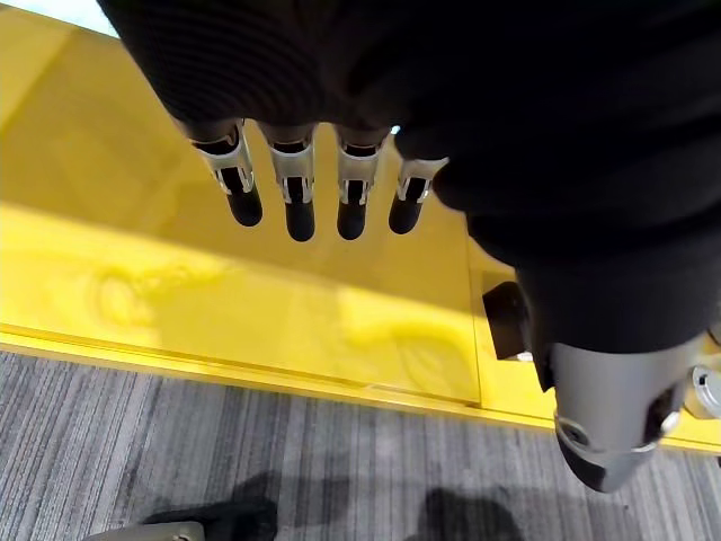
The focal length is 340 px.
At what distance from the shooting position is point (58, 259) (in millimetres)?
318

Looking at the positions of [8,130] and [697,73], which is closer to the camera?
[697,73]

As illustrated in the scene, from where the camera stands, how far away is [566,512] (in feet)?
2.057

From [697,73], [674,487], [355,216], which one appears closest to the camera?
[697,73]

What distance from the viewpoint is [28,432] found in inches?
16.62

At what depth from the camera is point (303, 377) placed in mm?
352

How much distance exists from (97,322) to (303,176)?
28.5 cm

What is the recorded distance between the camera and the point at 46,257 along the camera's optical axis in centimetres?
31.6

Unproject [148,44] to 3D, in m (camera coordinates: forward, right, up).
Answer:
(0.063, -0.041, 0.044)

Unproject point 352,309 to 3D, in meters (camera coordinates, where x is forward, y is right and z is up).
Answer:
(0.398, -0.019, -0.031)

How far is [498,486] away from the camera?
1.976 ft

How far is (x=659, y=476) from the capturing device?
73.8 cm

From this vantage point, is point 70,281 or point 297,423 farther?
point 297,423

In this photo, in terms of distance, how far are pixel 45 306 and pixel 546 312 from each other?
0.395 metres

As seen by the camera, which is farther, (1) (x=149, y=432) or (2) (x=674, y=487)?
(2) (x=674, y=487)

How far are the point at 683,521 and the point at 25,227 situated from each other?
3.945 ft

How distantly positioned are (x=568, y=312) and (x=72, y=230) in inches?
16.71

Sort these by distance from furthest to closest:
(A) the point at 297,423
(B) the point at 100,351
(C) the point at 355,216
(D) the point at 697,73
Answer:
(A) the point at 297,423 → (B) the point at 100,351 → (C) the point at 355,216 → (D) the point at 697,73

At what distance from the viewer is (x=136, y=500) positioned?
433mm

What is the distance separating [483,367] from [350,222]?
330mm

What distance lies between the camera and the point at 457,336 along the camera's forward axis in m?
0.436

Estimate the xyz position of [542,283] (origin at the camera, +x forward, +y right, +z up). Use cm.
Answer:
(6.7, 3.5, 0.0)

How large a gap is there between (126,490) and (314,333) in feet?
1.078
